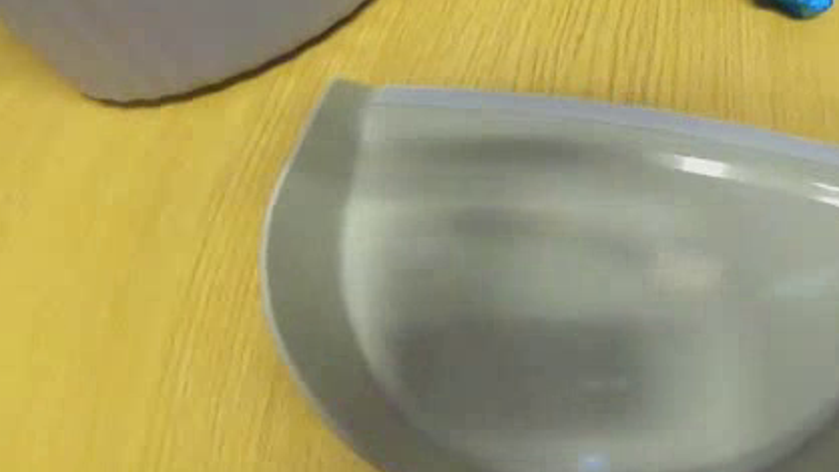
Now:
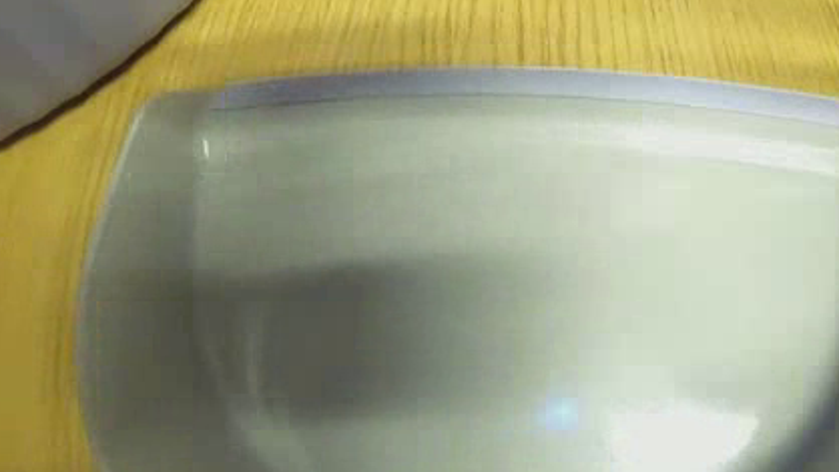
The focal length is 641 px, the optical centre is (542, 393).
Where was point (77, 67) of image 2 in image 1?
[253, 48]
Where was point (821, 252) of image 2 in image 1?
[830, 269]
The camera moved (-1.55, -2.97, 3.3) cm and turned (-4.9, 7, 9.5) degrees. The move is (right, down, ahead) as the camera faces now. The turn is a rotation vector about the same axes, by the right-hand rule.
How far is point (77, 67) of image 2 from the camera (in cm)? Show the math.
In image 1: (253, 48)
Lens distortion: too large to triangulate
Estimated depth ≈ 12.9 cm
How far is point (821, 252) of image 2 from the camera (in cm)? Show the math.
In image 1: (830, 269)
Lens distortion: too large to triangulate
Estimated depth ≈ 15.2 cm
